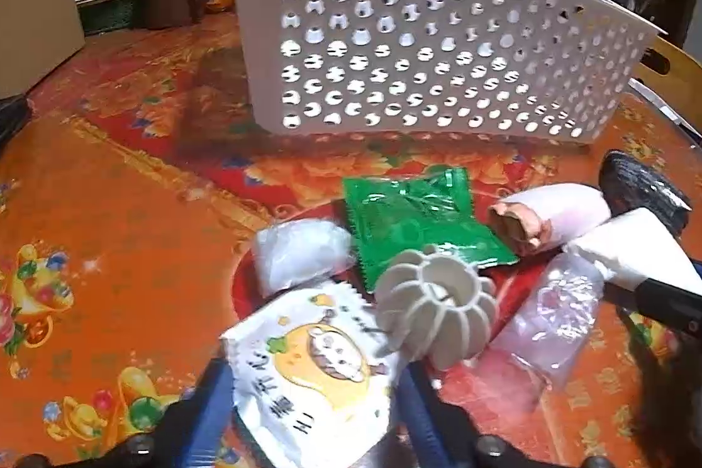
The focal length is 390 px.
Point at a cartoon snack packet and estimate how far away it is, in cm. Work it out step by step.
Location: (313, 362)
Endpoints: (245, 426), (386, 335)
Span in pixels = √((386 − 245)² + (426 − 335)²) = 168 px
Actual span ≈ 5.6 cm
Distance = focal length × actual span / span in pixels = 390 × 5.6 / 168 = 13.0 cm
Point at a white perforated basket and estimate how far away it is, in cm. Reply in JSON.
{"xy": [358, 33], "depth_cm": 16.3}
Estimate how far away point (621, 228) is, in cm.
15.5
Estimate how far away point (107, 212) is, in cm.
19.2
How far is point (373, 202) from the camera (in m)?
0.18
